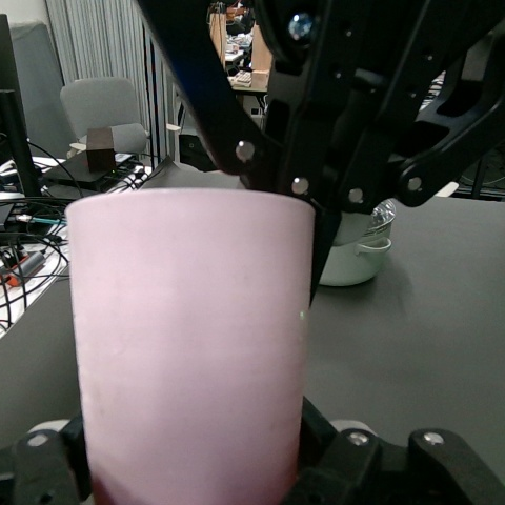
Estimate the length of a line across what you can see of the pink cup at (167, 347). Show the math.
Physical size ≈ 7.4 cm
Edges: (77, 347), (305, 347)
Apparent size = 305 - 77 = 228 px
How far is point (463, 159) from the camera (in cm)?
14.6
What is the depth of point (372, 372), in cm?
66.4
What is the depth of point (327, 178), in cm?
14.4
